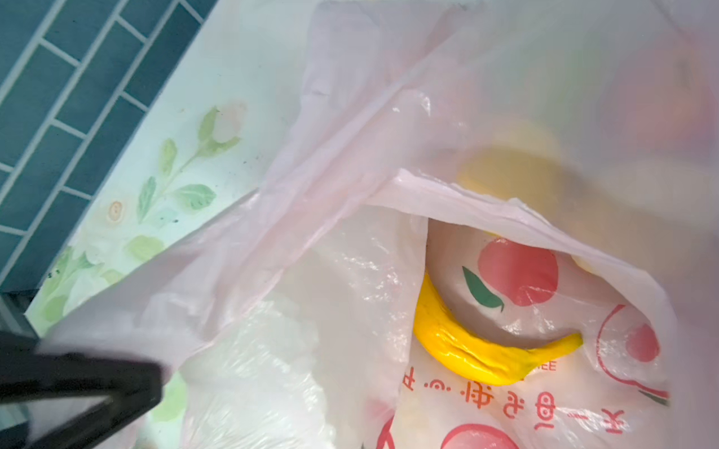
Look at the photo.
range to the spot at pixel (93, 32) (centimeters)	45.2
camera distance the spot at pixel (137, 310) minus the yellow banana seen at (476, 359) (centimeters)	-11.3
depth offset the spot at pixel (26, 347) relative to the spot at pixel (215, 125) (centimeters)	-30.8
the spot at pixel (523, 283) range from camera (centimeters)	25.3
